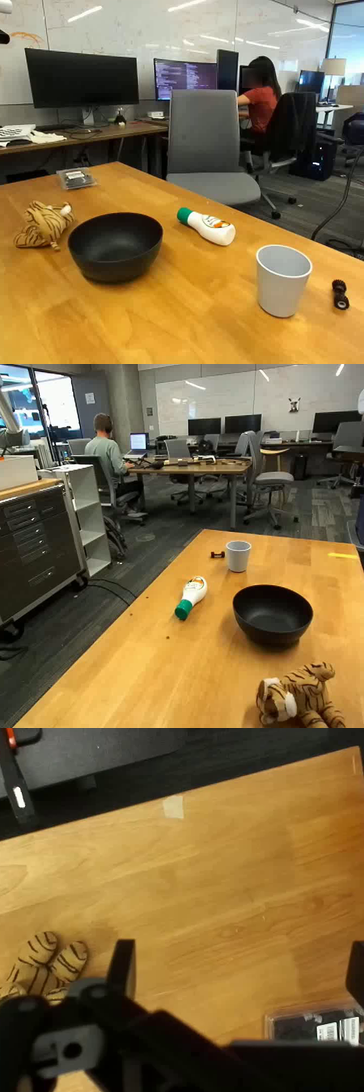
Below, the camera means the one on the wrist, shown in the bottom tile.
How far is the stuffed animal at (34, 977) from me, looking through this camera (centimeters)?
Along the camera's viewing axis, the stuffed animal at (34, 977) is 39.6 centimeters out.

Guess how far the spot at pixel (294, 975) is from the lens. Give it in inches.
The spot at pixel (294, 975) is at a depth of 20.8 inches.

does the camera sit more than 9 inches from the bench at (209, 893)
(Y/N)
Y

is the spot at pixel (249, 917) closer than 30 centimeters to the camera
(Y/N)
N

